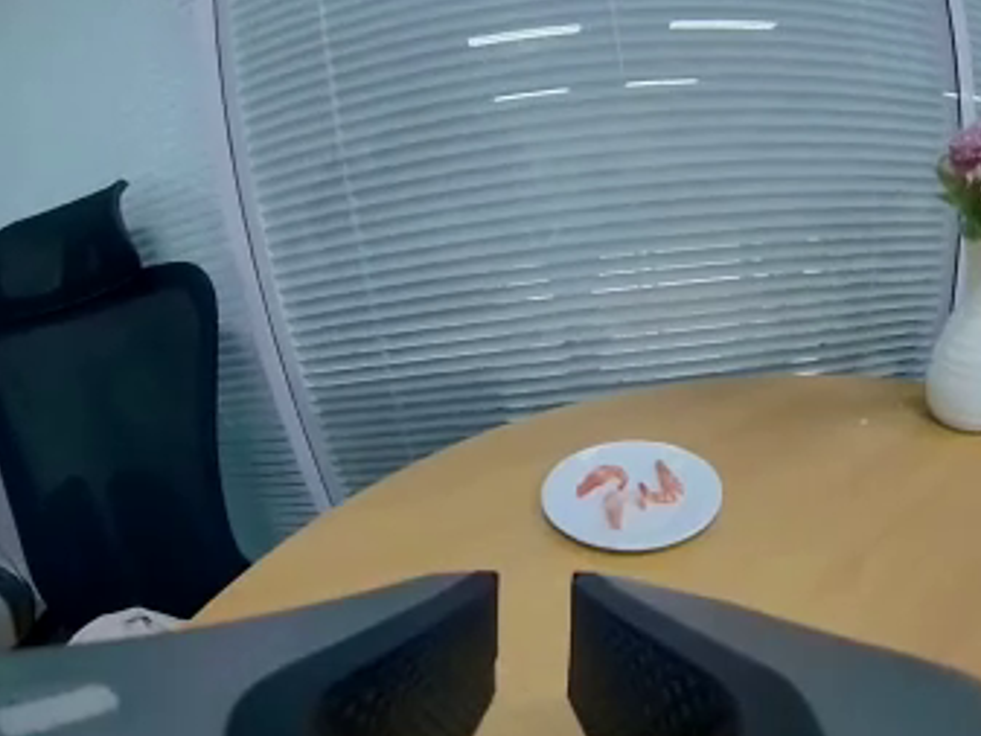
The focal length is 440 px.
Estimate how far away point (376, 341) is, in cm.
61.9
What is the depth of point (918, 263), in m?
0.533
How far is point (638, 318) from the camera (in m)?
0.589
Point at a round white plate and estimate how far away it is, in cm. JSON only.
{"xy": [633, 533], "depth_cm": 31.7}
